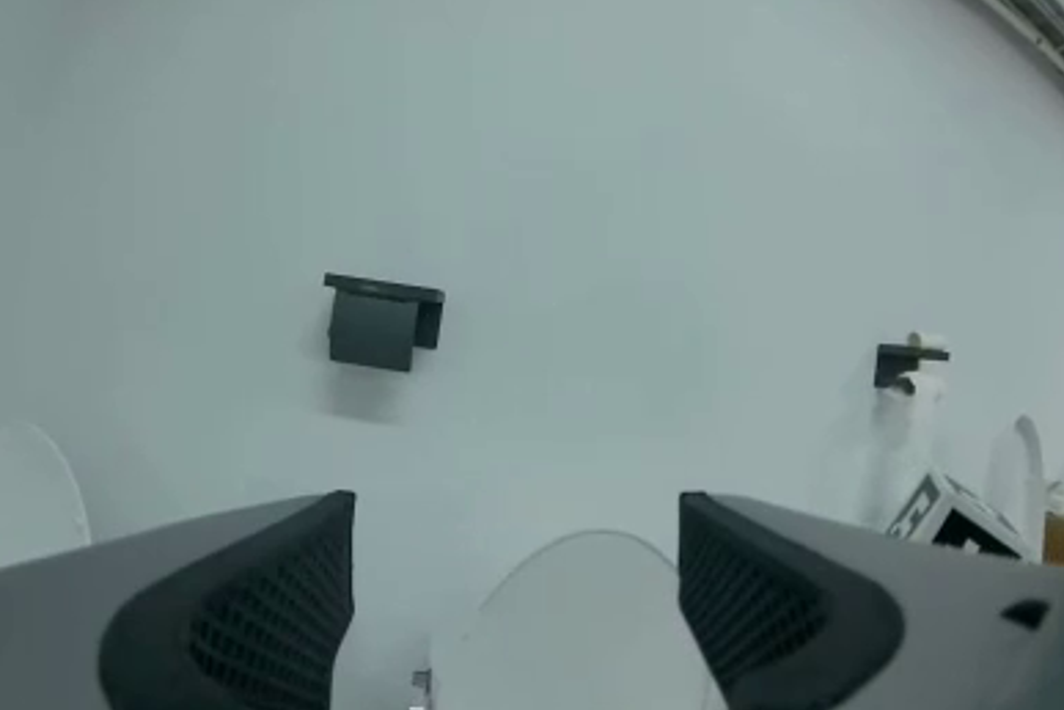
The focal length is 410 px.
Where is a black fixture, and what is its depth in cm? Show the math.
Location: (378, 320)
Edge pixels: (374, 364), (385, 283)
Apparent span = √((385 - 374)² + (364 - 283)²) = 82 px
Actual span ≈ 12.4 cm
Distance = focal length · actual span / apparent span = 410 · 12.4 / 82 = 62.0 cm
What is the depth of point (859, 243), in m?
0.766
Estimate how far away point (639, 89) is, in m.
0.747
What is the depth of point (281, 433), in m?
0.674
